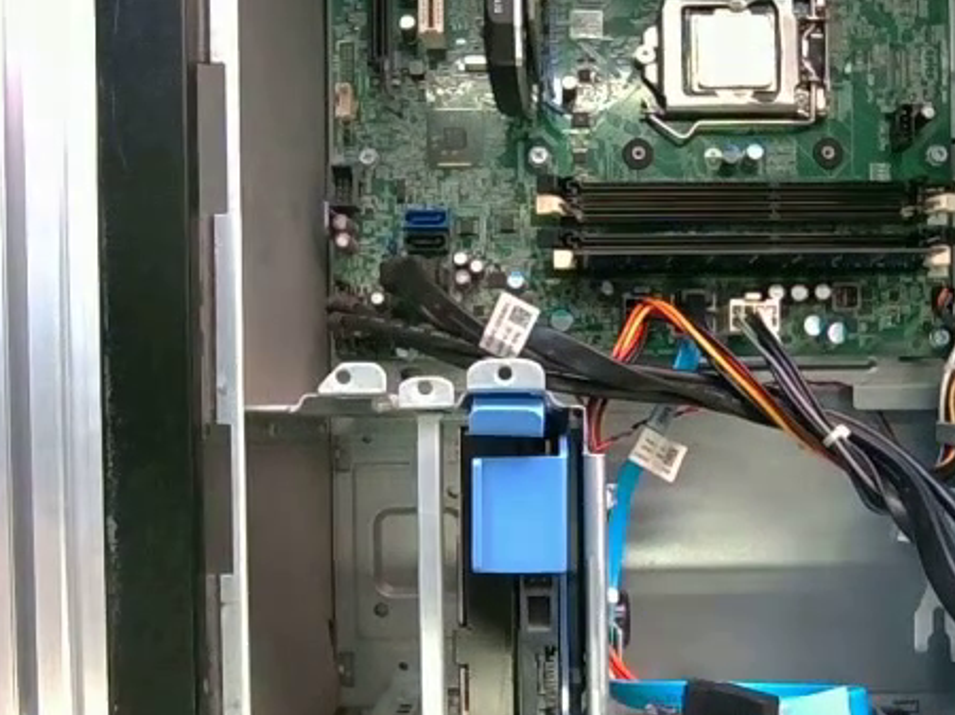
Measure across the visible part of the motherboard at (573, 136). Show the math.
Actual size ≈ 24.6 cm
Opposite edges: (330, 136), (951, 136)
Size in the image = 951 − 330 = 621 px
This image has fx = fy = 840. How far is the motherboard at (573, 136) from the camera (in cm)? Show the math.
Distance from the camera = focal length × actual size ÷ size in the image = 840 × 24.6 ÷ 621 = 33.3 cm
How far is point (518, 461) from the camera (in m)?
0.19
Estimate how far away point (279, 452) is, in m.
0.28
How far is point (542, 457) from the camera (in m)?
0.19
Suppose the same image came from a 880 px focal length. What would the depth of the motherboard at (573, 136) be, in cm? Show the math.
Distance from the camera = focal length × actual size ÷ size in the image = 880 × 24.6 ÷ 621 = 34.9 cm
